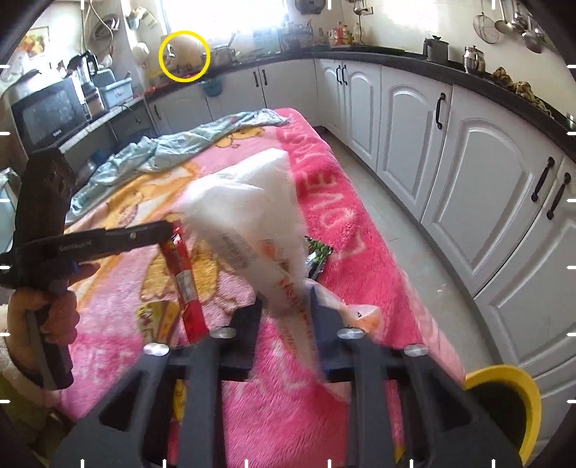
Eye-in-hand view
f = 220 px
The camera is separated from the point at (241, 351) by 0.073 m.
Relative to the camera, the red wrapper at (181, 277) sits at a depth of 0.176 m.
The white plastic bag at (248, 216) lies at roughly 0.093 m from the camera.
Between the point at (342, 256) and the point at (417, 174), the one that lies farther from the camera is the point at (417, 174).
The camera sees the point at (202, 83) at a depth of 1.176 m.
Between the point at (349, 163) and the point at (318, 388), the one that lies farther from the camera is the point at (349, 163).
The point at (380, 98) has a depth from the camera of 0.791 m.
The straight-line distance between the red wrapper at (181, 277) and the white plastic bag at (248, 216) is 0.121 m.
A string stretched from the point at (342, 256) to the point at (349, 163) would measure 1.298 m.
